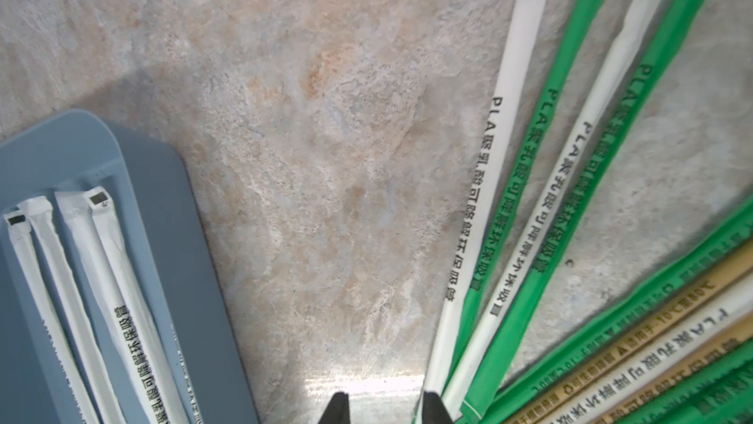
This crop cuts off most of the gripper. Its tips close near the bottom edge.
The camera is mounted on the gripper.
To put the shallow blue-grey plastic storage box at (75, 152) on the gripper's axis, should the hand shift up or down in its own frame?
Up
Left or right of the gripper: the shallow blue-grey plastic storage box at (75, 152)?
Left
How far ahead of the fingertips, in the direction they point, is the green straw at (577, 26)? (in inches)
Roughly 3.6 in
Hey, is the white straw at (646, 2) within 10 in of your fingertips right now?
Yes
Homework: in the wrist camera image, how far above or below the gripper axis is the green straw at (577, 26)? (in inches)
Up: 4.1 in
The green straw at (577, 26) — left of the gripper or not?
No
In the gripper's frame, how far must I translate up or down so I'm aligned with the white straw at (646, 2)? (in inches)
Up: 4.4 in
